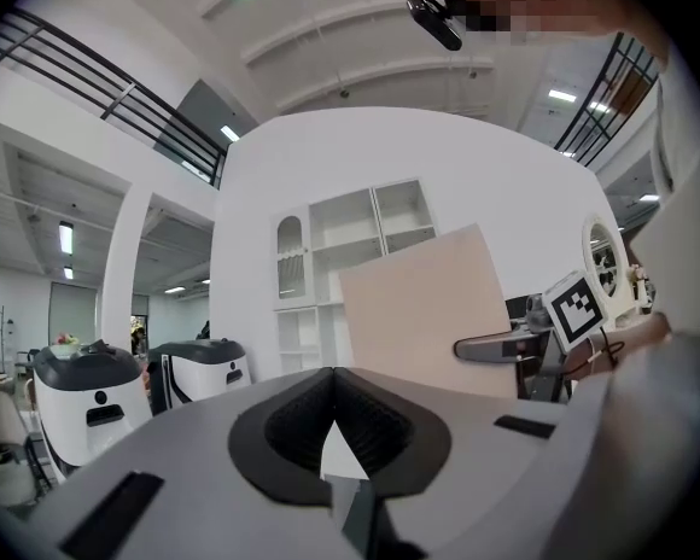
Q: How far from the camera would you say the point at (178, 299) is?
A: approximately 4.242 meters
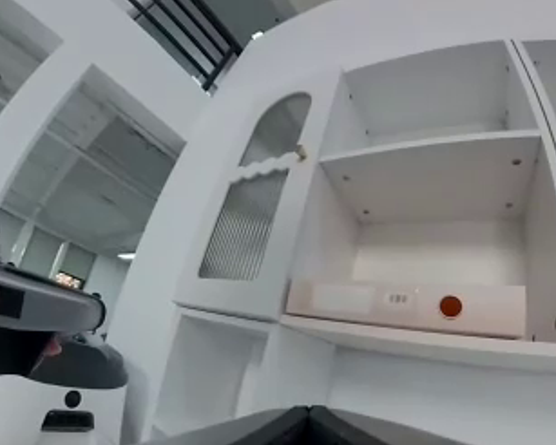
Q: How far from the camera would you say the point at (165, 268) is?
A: approximately 1.134 meters
